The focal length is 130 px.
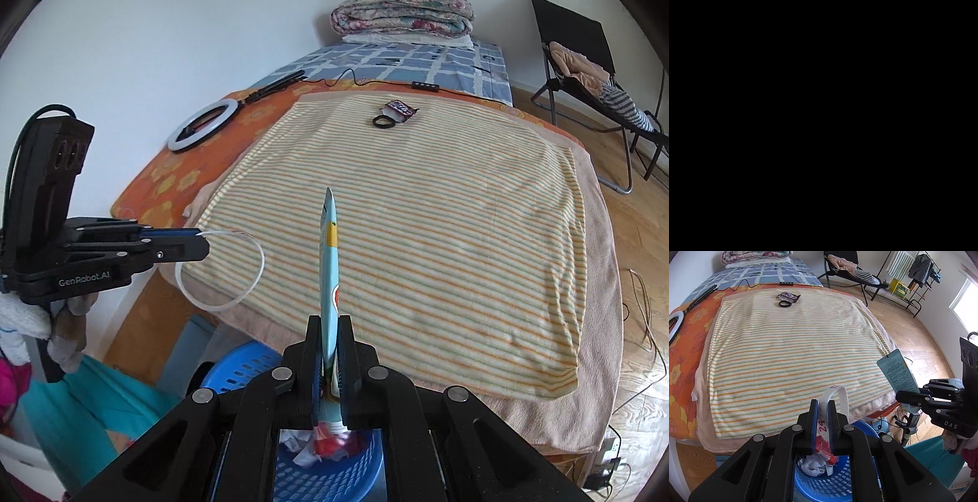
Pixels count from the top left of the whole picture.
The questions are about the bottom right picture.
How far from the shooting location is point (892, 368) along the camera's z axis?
14.7 cm

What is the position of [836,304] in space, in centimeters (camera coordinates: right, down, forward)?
(5.3, -28.1, 43.2)

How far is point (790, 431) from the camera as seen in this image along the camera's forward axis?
0.242ft

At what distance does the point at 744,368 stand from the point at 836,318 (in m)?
0.32

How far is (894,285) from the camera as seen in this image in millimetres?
1369

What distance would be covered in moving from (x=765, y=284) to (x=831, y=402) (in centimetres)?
62.1

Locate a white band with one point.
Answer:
[835, 395]

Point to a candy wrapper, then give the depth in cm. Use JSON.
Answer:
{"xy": [789, 296], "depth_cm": 35.3}

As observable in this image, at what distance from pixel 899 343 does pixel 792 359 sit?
1.24 meters

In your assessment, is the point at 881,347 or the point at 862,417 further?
the point at 881,347

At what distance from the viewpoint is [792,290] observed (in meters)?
0.40

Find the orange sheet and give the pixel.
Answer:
(677, 357)

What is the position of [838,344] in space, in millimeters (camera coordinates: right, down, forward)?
(40, -85, 325)

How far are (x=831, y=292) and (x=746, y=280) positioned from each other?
1.692 ft

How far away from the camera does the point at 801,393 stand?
236 millimetres

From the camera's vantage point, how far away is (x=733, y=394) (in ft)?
0.62

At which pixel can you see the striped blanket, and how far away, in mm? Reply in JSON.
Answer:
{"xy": [789, 349], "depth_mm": 271}

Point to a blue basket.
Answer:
(821,485)

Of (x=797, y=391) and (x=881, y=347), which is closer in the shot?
(x=797, y=391)

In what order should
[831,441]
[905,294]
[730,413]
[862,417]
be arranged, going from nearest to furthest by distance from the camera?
[831,441], [730,413], [862,417], [905,294]

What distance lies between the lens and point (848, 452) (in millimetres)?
66

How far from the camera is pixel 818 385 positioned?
0.25m
